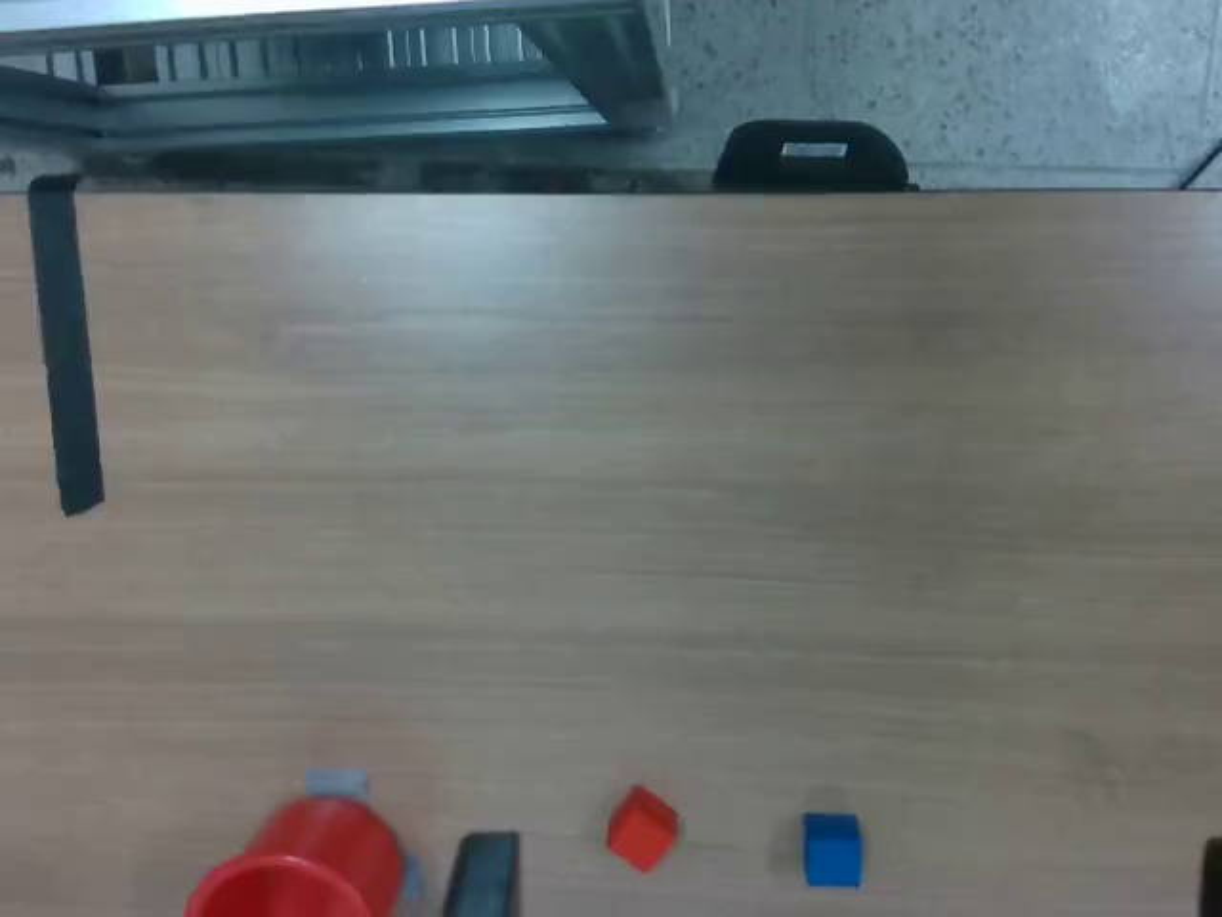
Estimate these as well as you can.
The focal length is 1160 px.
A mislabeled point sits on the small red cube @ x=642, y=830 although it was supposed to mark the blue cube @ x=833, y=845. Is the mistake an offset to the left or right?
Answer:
left
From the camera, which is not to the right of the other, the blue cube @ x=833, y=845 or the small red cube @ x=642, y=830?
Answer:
the small red cube
